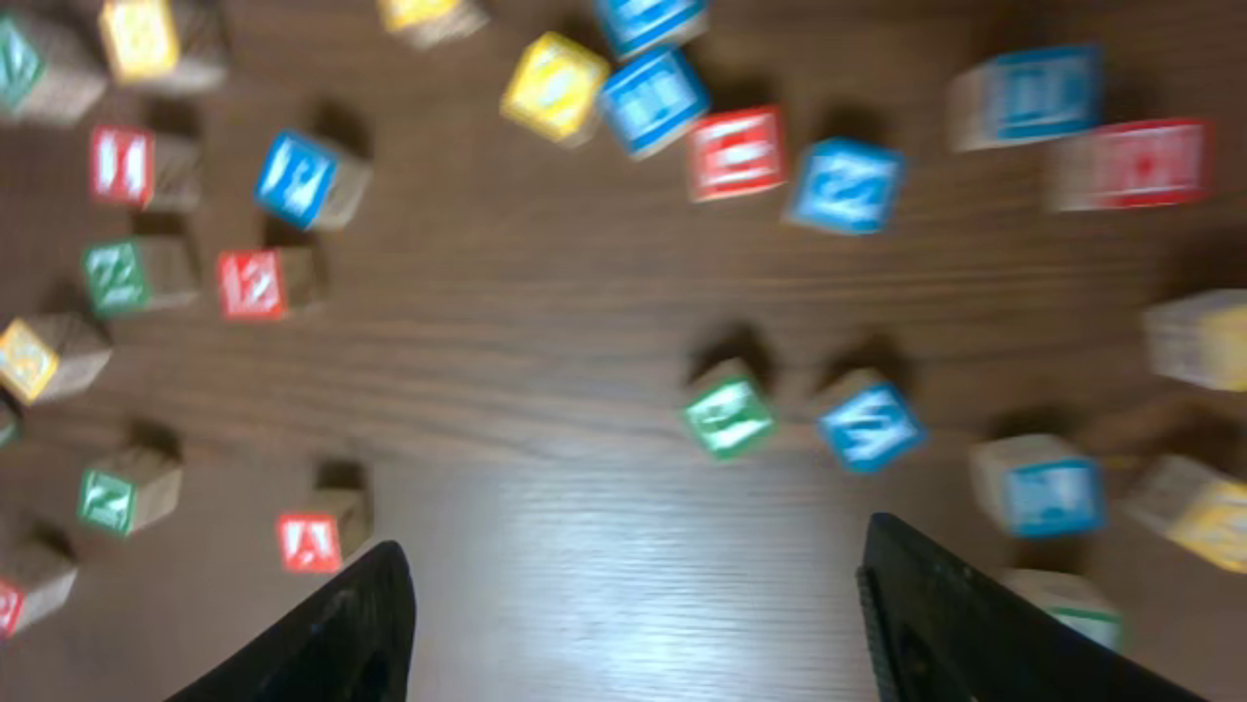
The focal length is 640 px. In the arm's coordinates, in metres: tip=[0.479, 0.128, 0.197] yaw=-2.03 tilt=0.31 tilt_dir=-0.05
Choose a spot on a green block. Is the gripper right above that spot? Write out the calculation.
Green block: at (106, 500)
Going straight down, the gripper lands at: (677, 361)
Offset right in the picture ≈ -0.285 m
Offset up in the picture ≈ -0.074 m
Picture right, in the arm's axes = (cos(yaw), sin(yaw)) = (cos(-2.03), sin(-2.03)) = (-0.443, -0.896)
Picture up, in the arm's axes = (-sin(yaw), cos(yaw)) = (0.896, -0.443)
Move = offset right × picture right + offset up × picture up = -0.285 × (-0.443, -0.896) + (-0.074) × (0.896, -0.443) = (0.060, 0.288) m
Target = tip + move = (0.479, 0.128) + (0.060, 0.288) = (0.539, 0.416) m
Length of the move = √(0.060² + 0.288²) = 0.294 m
Lined up (within 0.02 m)? 0.294 ≥ 0.02, so no
